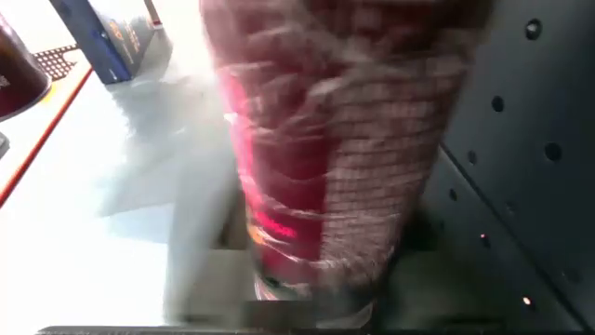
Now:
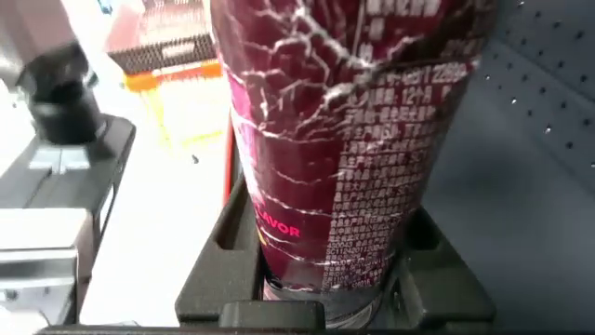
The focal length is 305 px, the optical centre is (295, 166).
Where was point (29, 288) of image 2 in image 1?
out of view
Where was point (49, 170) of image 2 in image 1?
out of view
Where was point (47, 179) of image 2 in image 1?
out of view
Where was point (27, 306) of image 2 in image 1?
out of view
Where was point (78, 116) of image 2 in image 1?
out of view
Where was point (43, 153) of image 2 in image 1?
out of view
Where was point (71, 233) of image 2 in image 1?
out of view
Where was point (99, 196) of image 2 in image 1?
out of view
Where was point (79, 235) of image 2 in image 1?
out of view
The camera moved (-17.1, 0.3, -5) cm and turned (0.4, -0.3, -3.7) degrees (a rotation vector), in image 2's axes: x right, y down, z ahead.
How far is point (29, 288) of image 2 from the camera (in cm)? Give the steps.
In image 1: out of view, so can't triangulate
Depth by eye ≈ 33.3 cm
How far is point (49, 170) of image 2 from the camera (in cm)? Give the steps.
In image 1: out of view, so can't triangulate
Depth by eye ≈ 42.3 cm
